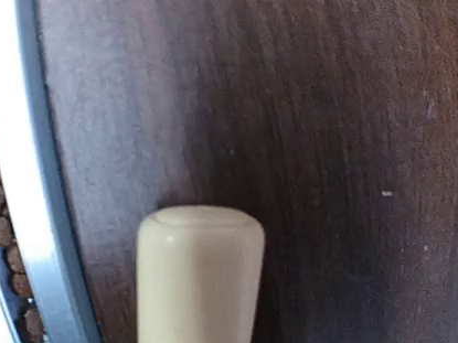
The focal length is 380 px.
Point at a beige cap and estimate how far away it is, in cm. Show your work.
Position in the image: (199, 307)
Edges: (138, 306), (254, 306)
Apparent size = 254 - 138 = 116 px
True size ~ 2.3 cm
Depth = focal length * true size / apparent size = 380 * 2.3 / 116 = 7.5 cm
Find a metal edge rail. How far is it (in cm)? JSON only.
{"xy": [41, 240], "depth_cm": 7.9}
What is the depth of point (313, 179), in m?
0.081
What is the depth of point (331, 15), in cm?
7.1
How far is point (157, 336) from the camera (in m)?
0.073
